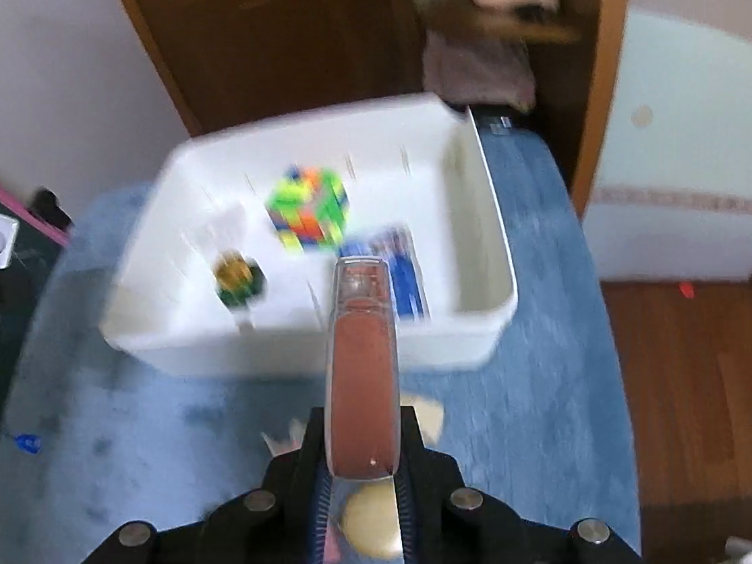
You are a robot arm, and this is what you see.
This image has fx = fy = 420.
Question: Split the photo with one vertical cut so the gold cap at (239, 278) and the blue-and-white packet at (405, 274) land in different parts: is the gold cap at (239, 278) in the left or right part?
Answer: Left

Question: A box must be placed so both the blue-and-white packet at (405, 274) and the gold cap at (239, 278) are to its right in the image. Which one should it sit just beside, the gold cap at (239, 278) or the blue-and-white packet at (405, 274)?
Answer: The gold cap

